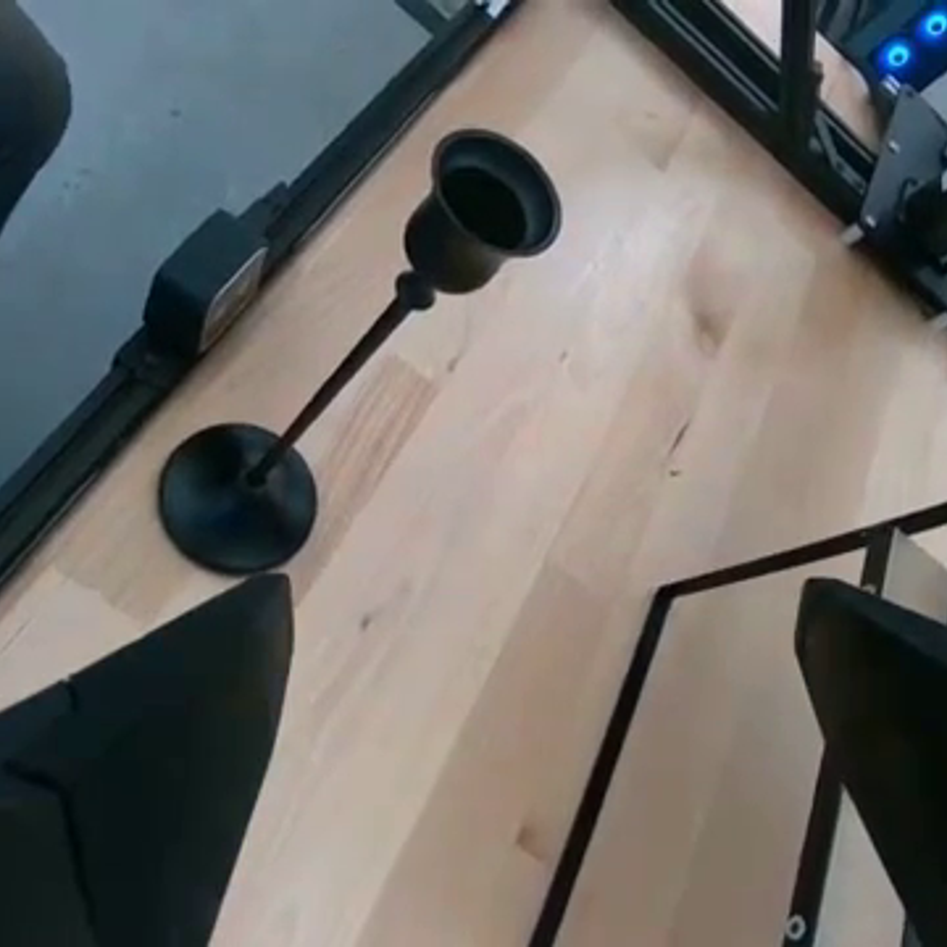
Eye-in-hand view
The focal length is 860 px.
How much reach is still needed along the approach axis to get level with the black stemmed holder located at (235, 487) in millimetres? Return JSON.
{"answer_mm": 243}
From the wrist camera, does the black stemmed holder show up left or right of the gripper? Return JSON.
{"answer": "left"}
